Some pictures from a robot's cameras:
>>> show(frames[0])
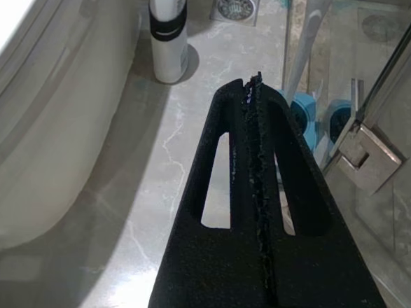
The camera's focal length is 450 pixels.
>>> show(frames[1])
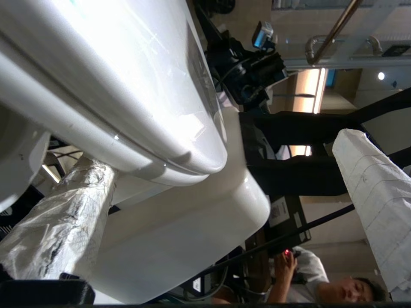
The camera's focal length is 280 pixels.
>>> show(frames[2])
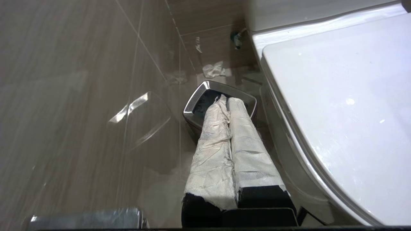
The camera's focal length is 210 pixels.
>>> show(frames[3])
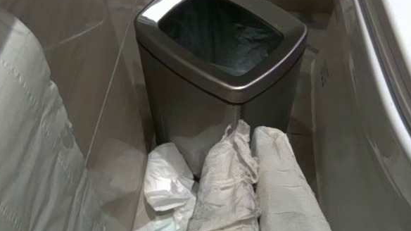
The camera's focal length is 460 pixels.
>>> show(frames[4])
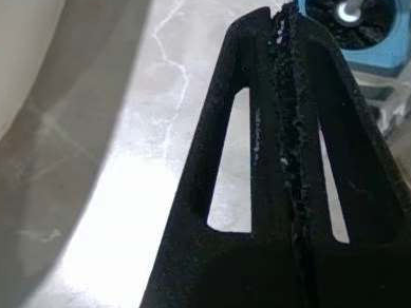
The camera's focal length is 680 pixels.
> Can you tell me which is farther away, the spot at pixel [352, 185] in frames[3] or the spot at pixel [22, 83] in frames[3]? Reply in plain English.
I'd go with the spot at pixel [352, 185] in frames[3].
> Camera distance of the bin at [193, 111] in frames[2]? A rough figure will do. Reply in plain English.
Roughly 73 cm.
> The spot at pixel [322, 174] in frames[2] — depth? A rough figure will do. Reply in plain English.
41 cm from the camera.
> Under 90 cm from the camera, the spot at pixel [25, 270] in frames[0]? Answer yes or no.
Yes
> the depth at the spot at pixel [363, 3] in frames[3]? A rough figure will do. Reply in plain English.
Somewhere near 51 cm.
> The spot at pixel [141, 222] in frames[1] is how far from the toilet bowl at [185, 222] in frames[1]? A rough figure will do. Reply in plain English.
~5 cm
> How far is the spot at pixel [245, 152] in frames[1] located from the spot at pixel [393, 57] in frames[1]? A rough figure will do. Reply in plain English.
99 cm or so.
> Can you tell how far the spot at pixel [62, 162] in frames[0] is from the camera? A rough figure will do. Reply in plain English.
61 cm, roughly.
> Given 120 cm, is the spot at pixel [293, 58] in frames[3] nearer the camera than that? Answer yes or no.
Yes
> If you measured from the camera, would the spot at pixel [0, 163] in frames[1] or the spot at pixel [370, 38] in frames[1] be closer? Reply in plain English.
The spot at pixel [0, 163] in frames[1] sits closer.
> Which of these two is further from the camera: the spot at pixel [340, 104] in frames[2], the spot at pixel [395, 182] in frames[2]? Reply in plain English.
The spot at pixel [340, 104] in frames[2] lies farther out.
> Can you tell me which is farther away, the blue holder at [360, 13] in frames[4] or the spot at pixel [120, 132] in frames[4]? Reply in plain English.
Looks like the spot at pixel [120, 132] in frames[4].
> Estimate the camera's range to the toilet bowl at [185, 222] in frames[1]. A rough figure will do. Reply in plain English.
The toilet bowl at [185, 222] in frames[1] sits about 26 cm away.
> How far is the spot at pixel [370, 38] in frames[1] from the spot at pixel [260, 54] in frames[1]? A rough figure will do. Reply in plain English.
About 58 cm.
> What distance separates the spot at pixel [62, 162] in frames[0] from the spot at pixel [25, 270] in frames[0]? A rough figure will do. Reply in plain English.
It's about 15 cm.
